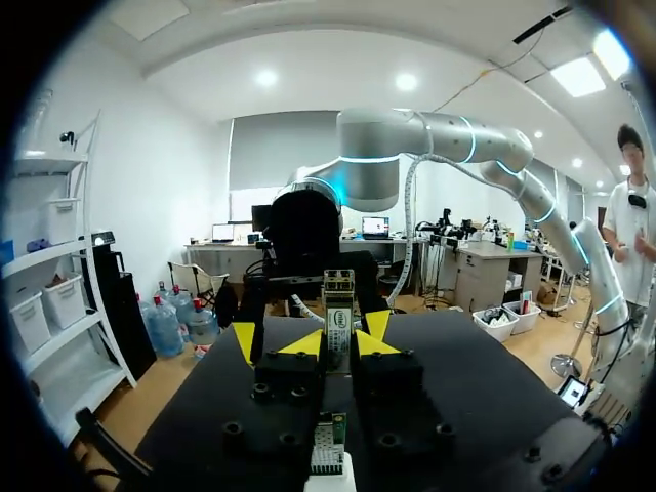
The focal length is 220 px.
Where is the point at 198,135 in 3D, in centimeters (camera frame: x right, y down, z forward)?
(-191.3, -157.2, 218.3)

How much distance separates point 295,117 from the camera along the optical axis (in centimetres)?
265.3

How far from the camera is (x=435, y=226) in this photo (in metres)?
2.332

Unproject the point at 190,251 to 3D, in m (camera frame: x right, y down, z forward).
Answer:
(-1.856, 0.012, 2.246)

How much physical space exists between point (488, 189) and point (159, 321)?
14.422ft

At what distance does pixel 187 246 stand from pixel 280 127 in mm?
2058

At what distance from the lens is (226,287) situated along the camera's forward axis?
6.303 ft

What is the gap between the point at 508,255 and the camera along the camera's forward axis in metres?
1.560

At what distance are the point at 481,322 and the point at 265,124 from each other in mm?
3549

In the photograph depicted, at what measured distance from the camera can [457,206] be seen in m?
2.829

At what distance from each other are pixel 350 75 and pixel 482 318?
9.156 feet

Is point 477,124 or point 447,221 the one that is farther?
point 447,221

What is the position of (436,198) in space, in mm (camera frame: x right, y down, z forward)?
(1410, -754, 2820)

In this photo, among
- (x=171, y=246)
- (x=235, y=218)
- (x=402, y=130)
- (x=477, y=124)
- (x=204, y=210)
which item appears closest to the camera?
(x=402, y=130)

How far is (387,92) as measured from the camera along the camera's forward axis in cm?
208.4

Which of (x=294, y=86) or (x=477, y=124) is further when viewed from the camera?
(x=294, y=86)

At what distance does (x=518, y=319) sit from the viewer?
134.4 cm

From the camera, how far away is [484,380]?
282 millimetres

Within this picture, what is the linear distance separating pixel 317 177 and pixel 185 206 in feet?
8.505

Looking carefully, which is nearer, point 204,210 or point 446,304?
point 446,304

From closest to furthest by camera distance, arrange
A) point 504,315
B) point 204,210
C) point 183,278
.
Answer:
point 504,315 < point 183,278 < point 204,210

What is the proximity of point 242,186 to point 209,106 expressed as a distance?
1313 millimetres

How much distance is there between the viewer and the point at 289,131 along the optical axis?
8.827 ft
